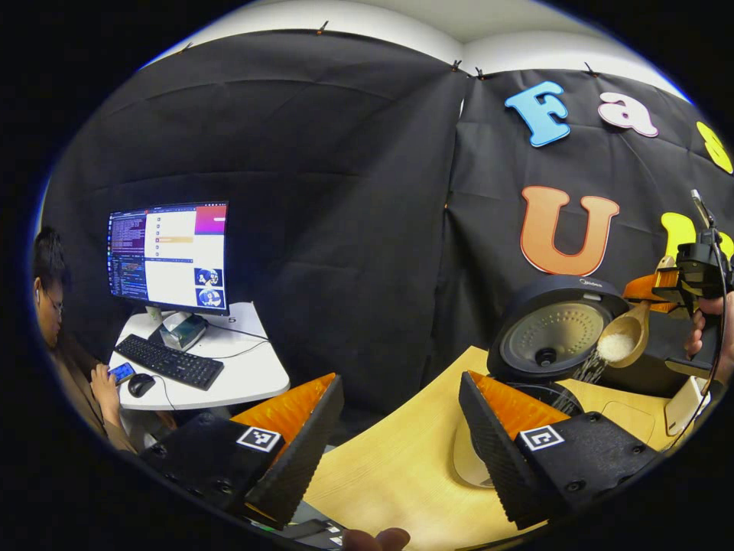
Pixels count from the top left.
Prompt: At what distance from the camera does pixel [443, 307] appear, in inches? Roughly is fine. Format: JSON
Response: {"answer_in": 36}

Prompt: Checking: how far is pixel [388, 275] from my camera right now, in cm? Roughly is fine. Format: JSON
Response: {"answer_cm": 86}

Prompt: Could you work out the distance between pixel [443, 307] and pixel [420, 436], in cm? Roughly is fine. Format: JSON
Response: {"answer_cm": 61}

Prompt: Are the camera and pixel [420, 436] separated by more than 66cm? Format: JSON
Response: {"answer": false}

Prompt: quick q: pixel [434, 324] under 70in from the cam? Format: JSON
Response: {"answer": true}

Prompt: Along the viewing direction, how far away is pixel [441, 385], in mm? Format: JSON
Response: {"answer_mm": 535}

